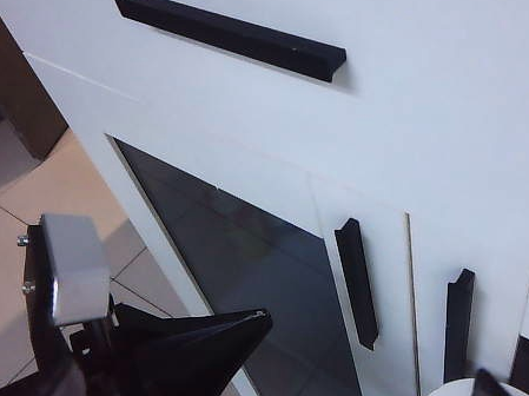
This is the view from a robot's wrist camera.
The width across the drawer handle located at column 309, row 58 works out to 15 mm.
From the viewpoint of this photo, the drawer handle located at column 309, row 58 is 238 mm away.
